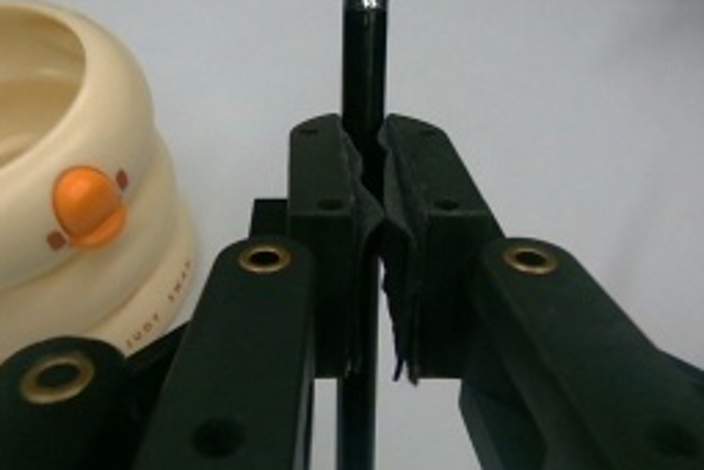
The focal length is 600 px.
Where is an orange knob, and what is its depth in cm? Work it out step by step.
Pixel: (89, 205)
Endpoints: (76, 167), (102, 245)
Apparent span = √((102 − 76)² + (245 − 167)²) = 82 px
True span ≈ 2.1 cm
Depth = focal length × true span ÷ apparent span = 600 × 2.1 ÷ 82 = 15.4 cm
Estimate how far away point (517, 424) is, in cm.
7.3
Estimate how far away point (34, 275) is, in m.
0.153
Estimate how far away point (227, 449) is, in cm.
5.4
